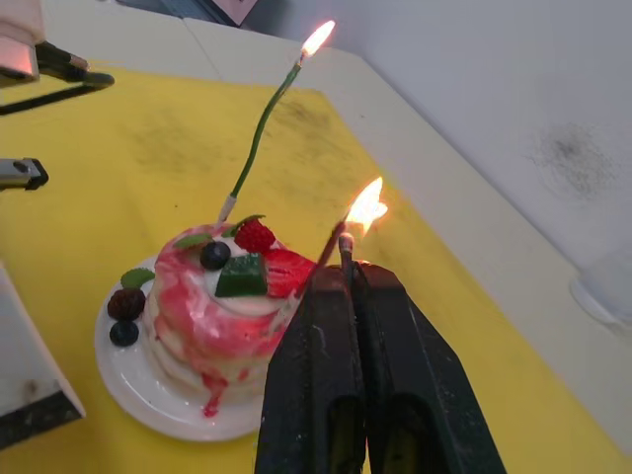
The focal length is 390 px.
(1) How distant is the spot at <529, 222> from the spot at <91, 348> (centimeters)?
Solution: 61.5cm
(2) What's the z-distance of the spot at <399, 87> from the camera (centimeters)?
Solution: 77.4cm
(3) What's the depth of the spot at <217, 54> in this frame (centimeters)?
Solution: 55.1cm
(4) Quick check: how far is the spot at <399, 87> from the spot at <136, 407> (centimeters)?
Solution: 74.6cm
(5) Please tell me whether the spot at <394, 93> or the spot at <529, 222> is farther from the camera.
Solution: the spot at <394, 93>
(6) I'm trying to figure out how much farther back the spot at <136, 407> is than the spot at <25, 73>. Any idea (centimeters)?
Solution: 6.8cm
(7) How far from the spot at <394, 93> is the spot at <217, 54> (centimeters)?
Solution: 36.0cm
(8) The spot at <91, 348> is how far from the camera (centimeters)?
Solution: 21.1cm
